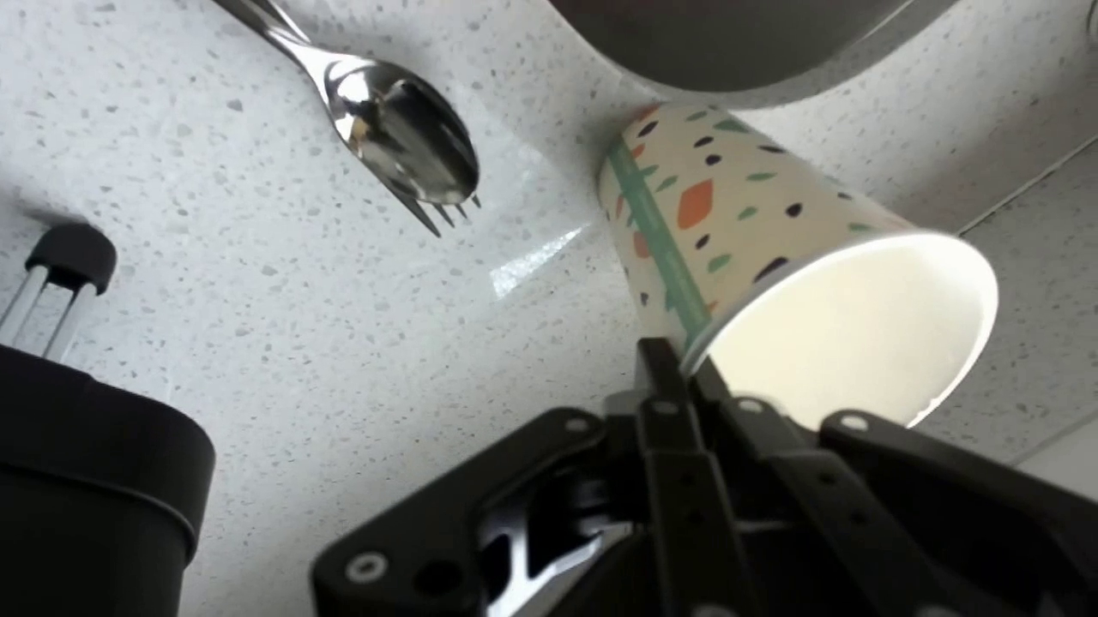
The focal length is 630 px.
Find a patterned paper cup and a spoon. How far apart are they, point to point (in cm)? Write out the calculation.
Patterned paper cup: pixel (886, 332), depth ≈ 18.4 cm
Spoon: pixel (398, 125), depth ≈ 18.0 cm
Offset across the image ≈ 15.4 cm
Depth offset = 18.4 - 18.0 = 0.4 cm
Total distance = √(offset across the image² + depth offset²) = √(15.4² + 0.4²) = 15.4 cm
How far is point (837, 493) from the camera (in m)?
0.093
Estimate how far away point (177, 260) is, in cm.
21.0
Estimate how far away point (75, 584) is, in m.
0.129
